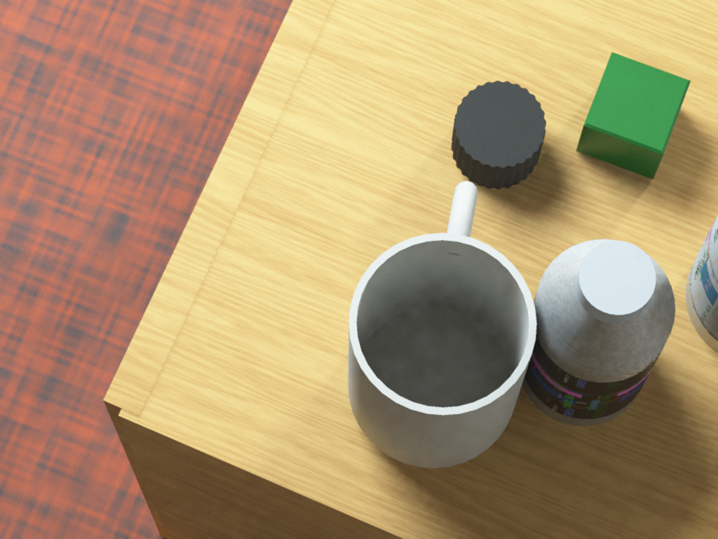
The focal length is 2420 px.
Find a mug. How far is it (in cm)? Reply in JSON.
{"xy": [439, 344], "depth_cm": 107.6}
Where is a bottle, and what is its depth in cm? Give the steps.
Pixel: (597, 331)
Edges: (533, 302), (655, 362)
Apparent span = sqrt((655 - 533)^2 + (362 - 302)^2) = 136 px
True span: about 5.6 cm
Depth = focal length * true span / apparent span = 2420 * 5.6 / 136 = 99.6 cm
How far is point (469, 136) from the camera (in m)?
1.074
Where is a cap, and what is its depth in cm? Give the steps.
Pixel: (498, 135)
Edges: (484, 186), (510, 83)
Apparent span = sqrt((510 - 484)^2 + (186 - 83)^2) = 106 px
True span: about 4.9 cm
Depth = focal length * true span / apparent span = 2420 * 4.9 / 106 = 111.9 cm
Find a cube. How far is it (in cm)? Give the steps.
Pixel: (632, 115)
Edges: (614, 164), (651, 65)
Apparent span = sqrt((651 - 614)^2 + (164 - 65)^2) = 106 px
True span: about 4.9 cm
Depth = focal length * true span / apparent span = 2420 * 4.9 / 106 = 111.9 cm
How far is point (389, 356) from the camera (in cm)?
107.4
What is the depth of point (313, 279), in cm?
108.8
